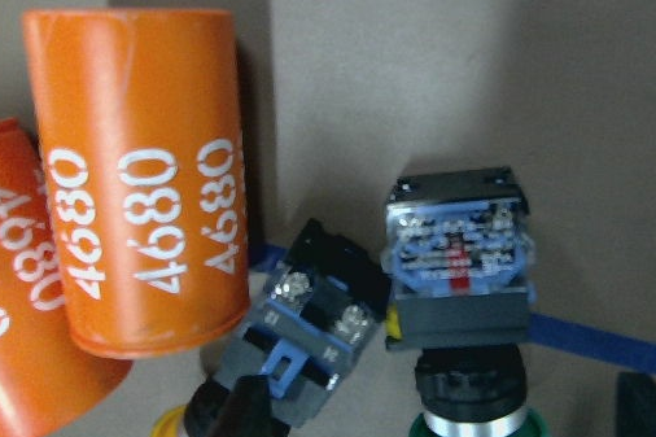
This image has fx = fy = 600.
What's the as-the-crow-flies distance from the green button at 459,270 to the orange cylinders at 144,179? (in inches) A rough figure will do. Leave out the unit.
3
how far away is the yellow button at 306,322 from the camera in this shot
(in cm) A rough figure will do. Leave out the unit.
15
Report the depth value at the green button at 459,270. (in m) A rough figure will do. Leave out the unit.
0.15
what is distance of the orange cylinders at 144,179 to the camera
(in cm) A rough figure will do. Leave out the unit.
13
